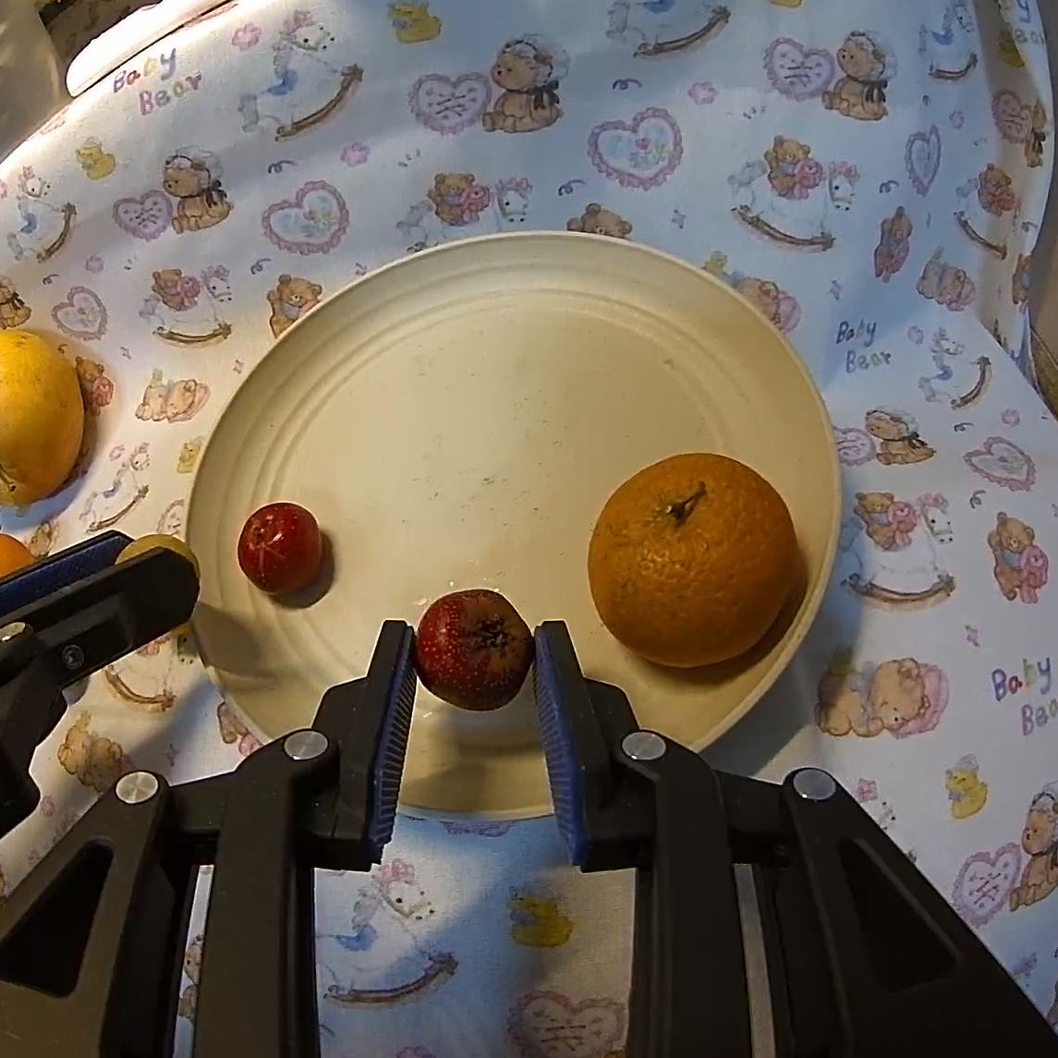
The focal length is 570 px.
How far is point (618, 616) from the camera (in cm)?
11.9
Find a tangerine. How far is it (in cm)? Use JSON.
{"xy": [692, 553], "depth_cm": 10.9}
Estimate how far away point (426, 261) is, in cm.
20.7
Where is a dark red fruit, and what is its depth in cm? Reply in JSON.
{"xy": [476, 645], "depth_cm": 11.3}
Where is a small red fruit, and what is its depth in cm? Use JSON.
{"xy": [281, 545], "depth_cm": 15.8}
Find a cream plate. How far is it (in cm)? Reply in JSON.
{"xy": [456, 412], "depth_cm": 18.9}
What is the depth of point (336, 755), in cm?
7.7
